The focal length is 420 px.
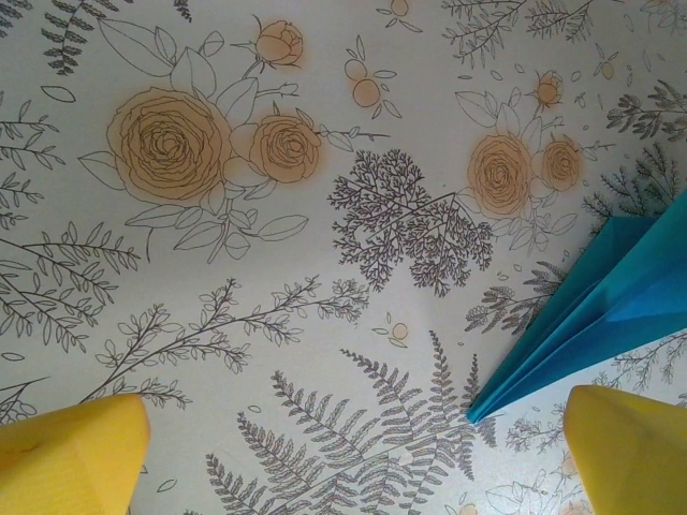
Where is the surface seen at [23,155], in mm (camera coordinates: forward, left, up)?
(130, 101, 32)

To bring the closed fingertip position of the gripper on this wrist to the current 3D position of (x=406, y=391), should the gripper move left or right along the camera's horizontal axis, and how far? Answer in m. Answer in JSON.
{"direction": "right", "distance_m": 0.024}

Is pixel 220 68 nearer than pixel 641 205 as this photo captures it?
Yes

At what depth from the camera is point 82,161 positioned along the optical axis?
0.136 metres

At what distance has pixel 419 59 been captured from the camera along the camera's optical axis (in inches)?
7.22

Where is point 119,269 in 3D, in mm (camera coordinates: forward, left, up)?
(141, 77, -4)

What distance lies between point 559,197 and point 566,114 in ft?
0.146

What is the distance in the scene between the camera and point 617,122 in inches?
9.23

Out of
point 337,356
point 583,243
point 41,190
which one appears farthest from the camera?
point 583,243

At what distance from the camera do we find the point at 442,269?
191mm

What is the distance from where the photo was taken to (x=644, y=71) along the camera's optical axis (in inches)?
9.54

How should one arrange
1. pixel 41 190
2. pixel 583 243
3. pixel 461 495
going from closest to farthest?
pixel 41 190 < pixel 461 495 < pixel 583 243

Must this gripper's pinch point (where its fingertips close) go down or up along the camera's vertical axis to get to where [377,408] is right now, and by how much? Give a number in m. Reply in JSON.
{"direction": "down", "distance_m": 0.030}

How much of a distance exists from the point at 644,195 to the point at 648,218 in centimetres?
1.4

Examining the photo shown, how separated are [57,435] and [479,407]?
6.90 inches

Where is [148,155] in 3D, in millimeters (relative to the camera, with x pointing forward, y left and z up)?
(143, 68, 36)

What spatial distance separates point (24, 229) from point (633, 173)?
0.293m

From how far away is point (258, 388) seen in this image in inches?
6.30

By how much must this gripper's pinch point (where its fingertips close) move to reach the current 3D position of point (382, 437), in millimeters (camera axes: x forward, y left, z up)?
(88, -14, -44)

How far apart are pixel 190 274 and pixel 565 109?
7.97 inches

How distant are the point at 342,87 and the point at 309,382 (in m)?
0.120

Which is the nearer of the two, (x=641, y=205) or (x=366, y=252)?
(x=366, y=252)

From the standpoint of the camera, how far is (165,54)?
0.474ft

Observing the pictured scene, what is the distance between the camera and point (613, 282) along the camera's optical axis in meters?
0.206

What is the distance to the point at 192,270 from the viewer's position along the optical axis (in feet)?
0.491

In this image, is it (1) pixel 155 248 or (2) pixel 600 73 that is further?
(2) pixel 600 73

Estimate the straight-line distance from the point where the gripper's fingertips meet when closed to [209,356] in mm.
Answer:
79
